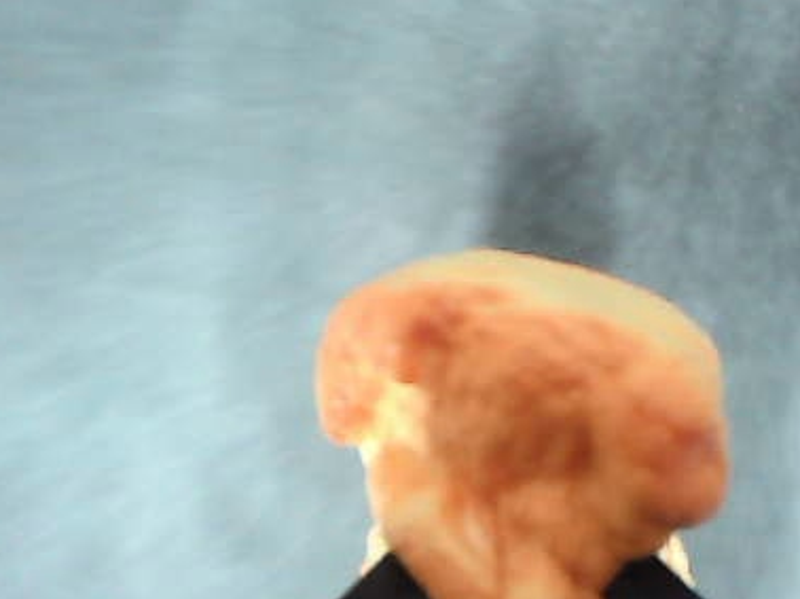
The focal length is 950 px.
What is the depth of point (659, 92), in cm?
14.4
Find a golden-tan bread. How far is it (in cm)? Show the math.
Location: (528, 401)
Endpoints: (390, 545), (719, 380)
Apparent span = sqrt((719 - 390)**2 + (545 - 380)**2) = 368 px
True span ~ 3.8 cm
Depth = focal length * true span / apparent span = 950 * 3.8 / 368 = 9.8 cm
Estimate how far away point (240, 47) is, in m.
0.157
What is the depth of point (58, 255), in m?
0.175
